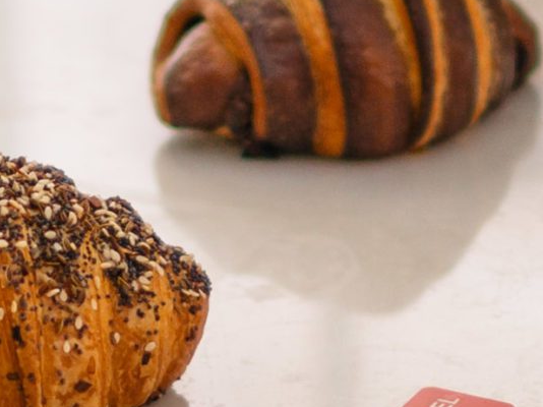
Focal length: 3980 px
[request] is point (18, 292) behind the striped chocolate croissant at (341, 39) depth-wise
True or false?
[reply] False
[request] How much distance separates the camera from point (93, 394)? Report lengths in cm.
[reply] Roughly 107 cm from the viewpoint.
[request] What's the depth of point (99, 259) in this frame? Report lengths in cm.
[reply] Depth: 107 cm.
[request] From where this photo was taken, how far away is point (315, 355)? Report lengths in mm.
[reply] Point (315, 355) sits about 1136 mm away.
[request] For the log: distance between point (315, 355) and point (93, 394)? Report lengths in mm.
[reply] 93 mm or so.
